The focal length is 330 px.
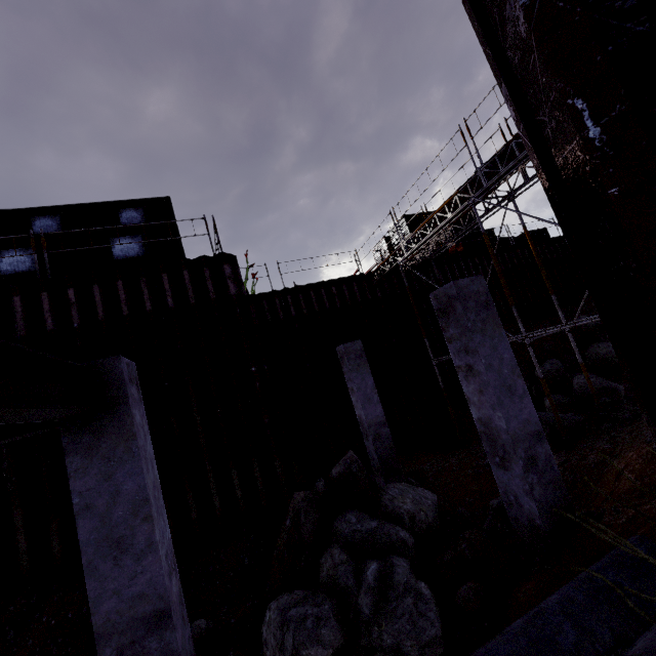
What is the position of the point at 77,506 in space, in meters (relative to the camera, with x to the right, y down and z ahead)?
(-2.31, 1.65, 3.02)

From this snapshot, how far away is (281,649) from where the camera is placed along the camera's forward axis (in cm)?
408

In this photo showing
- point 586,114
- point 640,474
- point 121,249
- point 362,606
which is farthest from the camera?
point 121,249

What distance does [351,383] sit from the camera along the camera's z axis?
9.62 meters

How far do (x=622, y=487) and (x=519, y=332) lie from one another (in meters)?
11.8

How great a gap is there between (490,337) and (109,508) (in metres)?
5.06

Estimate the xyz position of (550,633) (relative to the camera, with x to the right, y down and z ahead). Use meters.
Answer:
(1.90, 2.61, 2.80)

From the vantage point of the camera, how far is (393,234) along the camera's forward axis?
24.5 meters

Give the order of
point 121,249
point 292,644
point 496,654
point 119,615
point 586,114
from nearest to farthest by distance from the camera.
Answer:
1. point 586,114
2. point 496,654
3. point 119,615
4. point 292,644
5. point 121,249

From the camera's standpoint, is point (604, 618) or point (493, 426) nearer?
point (604, 618)

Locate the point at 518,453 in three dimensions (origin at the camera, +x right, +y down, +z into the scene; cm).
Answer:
(262, 173, 453)

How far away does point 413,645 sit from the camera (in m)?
3.80

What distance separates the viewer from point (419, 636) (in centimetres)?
380

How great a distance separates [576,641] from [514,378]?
2.87 meters

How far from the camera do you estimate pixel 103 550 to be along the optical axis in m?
3.00

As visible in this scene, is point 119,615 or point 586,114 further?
point 119,615

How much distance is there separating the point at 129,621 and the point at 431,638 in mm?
3231

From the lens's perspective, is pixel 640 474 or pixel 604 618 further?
pixel 640 474

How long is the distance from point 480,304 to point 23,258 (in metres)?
12.3

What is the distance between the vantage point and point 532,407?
4.79m

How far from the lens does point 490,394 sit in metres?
4.71

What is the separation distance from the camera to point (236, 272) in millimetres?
8984

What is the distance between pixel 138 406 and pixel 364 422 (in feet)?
22.2
